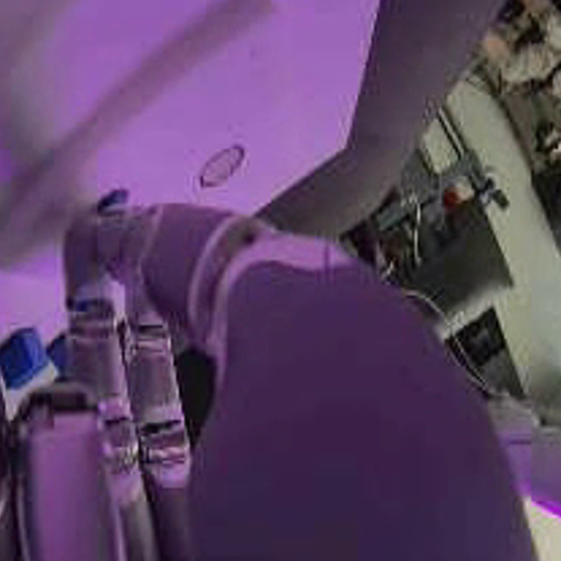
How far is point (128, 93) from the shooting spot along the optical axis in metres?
0.088

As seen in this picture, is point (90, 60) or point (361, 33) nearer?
point (90, 60)

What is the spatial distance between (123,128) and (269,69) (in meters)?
0.054

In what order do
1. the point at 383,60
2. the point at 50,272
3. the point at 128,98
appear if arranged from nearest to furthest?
the point at 128,98, the point at 50,272, the point at 383,60

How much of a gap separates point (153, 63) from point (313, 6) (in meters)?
0.055

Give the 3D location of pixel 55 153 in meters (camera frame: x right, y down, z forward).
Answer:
(-0.059, -0.030, 0.085)

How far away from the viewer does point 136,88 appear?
0.088 metres

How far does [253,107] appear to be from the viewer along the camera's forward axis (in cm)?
13.6

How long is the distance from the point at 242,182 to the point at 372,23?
0.283ft

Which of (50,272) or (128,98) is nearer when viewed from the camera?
(128,98)

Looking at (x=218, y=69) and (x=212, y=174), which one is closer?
(x=218, y=69)

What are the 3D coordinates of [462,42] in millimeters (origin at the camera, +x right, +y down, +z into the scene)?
(121, -127, 214)

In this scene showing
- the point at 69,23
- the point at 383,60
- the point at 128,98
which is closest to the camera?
the point at 69,23

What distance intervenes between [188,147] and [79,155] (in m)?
0.043

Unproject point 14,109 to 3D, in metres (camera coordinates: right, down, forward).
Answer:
(-0.057, -0.033, 0.065)

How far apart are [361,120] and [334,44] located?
9.9cm

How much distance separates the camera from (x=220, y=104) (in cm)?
12.0

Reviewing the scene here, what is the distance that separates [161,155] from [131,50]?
0.043 m

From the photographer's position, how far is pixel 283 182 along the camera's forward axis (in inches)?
9.01

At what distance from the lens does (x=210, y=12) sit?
8.5cm

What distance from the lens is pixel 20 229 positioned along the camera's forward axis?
0.315 ft

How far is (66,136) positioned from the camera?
0.084 metres

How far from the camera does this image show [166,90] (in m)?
0.097
